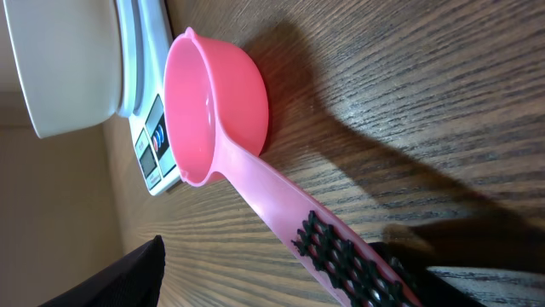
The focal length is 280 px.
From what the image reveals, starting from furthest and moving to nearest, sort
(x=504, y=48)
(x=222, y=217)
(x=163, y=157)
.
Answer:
(x=163, y=157) > (x=222, y=217) > (x=504, y=48)

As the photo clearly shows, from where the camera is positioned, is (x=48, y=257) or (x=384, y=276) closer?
(x=384, y=276)

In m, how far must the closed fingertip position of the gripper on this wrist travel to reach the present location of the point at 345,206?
0.034

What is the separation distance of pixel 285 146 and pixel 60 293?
98.1 cm

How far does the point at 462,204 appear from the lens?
72 millimetres

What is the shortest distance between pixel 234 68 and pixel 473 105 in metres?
0.088

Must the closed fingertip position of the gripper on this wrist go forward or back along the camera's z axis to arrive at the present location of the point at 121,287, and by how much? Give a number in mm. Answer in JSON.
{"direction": "back", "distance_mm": 27}

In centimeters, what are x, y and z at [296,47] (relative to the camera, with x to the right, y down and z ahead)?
(1.1, -4.4, 11.5)

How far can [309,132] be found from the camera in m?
0.116

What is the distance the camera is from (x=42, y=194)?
818mm

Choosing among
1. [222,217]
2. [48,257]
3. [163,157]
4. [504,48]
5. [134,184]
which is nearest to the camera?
[504,48]

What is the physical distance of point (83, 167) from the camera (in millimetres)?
886

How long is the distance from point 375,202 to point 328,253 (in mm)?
32

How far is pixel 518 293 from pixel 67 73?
0.855 ft

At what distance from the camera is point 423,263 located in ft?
0.273

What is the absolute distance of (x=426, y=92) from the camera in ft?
0.250

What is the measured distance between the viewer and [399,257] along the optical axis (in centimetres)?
9.0

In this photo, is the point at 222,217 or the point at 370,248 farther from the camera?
the point at 222,217

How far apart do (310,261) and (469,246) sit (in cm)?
4.2

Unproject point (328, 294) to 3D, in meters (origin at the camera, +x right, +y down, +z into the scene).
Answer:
(0.026, 0.062, 0.120)

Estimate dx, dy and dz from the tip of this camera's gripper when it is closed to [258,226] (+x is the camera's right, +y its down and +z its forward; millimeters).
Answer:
(-6, 8, 66)

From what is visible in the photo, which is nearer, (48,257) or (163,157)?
(163,157)

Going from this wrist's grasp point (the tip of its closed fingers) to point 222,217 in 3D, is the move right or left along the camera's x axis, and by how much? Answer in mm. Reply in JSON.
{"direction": "left", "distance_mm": 34}

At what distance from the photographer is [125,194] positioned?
632 mm

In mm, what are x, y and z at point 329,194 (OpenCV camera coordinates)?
(24, 16, 111)

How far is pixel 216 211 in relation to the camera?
0.680ft

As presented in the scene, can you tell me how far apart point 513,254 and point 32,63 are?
256 mm
